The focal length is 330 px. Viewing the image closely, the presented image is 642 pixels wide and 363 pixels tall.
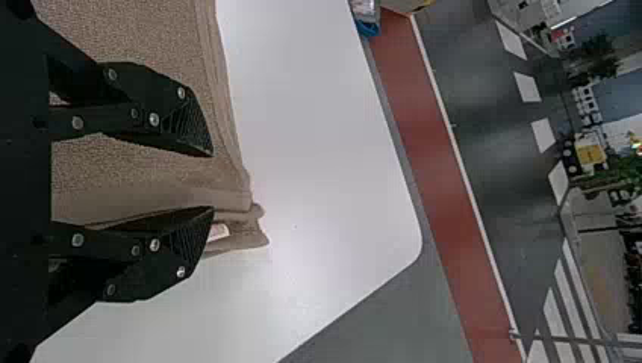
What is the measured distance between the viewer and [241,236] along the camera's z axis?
260mm

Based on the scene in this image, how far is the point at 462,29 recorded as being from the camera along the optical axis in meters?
4.058

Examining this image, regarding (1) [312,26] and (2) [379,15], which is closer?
(1) [312,26]

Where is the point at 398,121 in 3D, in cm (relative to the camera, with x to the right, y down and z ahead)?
(49.7, -39.8, 224.1)

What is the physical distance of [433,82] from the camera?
2.895 metres

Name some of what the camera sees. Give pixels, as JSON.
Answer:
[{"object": "small white label", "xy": [217, 232]}]

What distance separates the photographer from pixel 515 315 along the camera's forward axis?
2.908 m

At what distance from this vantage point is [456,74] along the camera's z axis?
342.4cm

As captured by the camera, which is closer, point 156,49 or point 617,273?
point 156,49

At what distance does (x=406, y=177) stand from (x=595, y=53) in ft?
43.592

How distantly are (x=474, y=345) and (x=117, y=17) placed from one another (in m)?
2.610

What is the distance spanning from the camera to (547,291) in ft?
12.608

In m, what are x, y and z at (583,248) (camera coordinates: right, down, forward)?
(4.670, 1.247, 5.900)

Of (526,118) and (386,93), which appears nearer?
(386,93)

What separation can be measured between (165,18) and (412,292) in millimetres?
1861

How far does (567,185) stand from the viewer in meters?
6.958

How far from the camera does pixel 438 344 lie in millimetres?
1898

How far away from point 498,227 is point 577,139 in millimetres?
5866
